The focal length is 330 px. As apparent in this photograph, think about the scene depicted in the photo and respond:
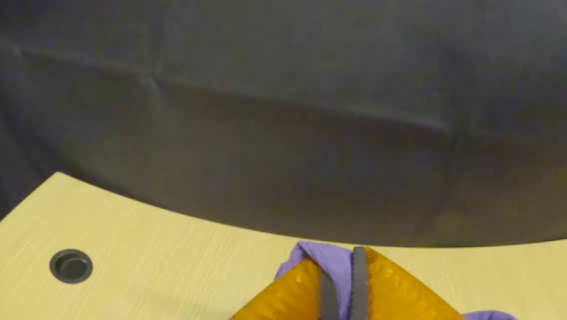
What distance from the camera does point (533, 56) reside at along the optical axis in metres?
0.209

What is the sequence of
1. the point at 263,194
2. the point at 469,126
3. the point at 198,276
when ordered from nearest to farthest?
1. the point at 469,126
2. the point at 198,276
3. the point at 263,194

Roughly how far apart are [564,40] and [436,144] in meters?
0.177

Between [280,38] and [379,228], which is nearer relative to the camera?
[280,38]

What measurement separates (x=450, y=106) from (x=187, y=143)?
0.286 m

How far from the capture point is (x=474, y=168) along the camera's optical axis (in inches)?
11.40

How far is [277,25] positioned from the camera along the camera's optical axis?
265 mm

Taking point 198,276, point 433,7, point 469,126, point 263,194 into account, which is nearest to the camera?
point 433,7

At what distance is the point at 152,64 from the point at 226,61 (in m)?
0.097

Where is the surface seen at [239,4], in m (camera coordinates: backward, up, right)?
(-0.265, 0.161, -0.048)

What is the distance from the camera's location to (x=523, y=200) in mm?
303

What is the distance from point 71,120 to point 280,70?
35.8 cm

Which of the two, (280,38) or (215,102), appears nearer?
(280,38)

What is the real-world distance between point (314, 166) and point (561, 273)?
0.377 metres

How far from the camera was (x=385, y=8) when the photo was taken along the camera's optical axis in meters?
0.231

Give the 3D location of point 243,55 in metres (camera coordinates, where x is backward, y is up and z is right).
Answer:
(-0.289, 0.111, -0.041)

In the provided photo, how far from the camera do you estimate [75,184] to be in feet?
1.359

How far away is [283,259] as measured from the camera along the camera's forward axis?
35.2 centimetres

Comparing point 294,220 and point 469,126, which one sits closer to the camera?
point 469,126

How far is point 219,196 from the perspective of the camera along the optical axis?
15.37 inches

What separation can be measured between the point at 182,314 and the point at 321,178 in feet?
0.729

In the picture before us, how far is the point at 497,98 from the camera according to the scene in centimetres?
24.2

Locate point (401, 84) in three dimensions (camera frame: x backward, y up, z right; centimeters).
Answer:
(-26.2, 7.5, 10.5)
